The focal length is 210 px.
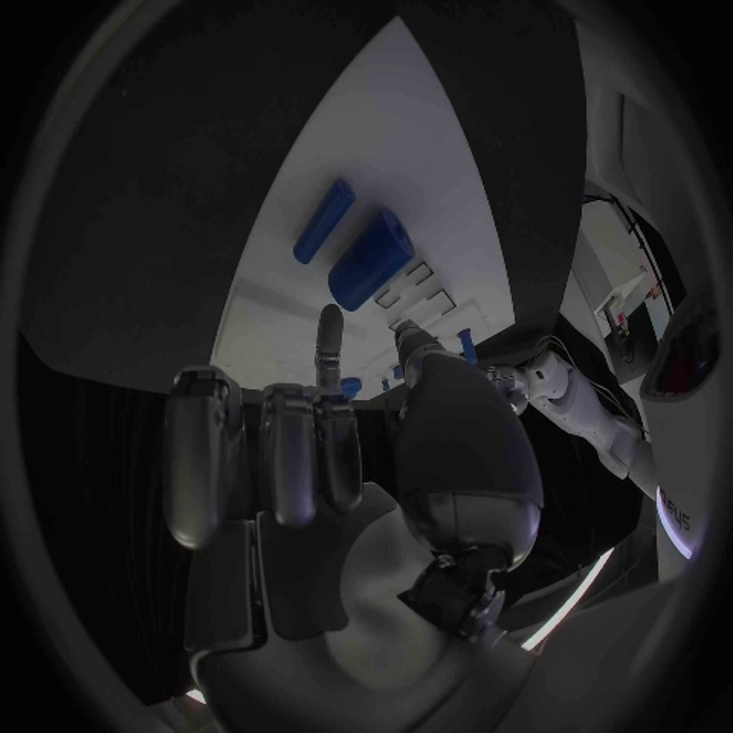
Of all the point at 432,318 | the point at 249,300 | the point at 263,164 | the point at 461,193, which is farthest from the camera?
the point at 432,318

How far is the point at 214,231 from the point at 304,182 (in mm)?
66

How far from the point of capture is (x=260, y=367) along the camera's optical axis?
257 millimetres

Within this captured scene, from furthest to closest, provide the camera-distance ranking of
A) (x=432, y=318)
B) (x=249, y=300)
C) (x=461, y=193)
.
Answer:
(x=432, y=318) > (x=249, y=300) > (x=461, y=193)

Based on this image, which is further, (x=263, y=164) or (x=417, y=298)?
(x=417, y=298)

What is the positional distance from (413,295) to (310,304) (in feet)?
0.308

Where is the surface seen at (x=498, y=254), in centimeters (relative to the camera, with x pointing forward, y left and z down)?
(15.4, -12.8, -8.3)

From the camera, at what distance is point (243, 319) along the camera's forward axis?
0.172m

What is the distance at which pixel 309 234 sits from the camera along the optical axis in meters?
0.107

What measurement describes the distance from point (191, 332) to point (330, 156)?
207mm

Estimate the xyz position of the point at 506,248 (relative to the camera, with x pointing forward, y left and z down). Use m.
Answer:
(0.149, -0.135, -0.087)

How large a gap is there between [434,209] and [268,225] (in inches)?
4.14

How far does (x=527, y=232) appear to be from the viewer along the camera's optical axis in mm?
136

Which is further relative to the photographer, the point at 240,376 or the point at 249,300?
the point at 240,376

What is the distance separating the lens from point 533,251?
158 mm

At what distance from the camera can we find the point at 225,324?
0.170 meters

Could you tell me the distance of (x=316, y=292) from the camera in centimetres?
16.5

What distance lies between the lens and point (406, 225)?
0.402 feet

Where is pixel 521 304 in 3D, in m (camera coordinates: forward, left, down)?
(0.248, -0.243, -0.074)

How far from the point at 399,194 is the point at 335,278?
2.32 inches

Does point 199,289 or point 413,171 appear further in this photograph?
point 199,289

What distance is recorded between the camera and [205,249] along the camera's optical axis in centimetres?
11.0

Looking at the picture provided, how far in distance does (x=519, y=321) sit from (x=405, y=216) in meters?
0.319
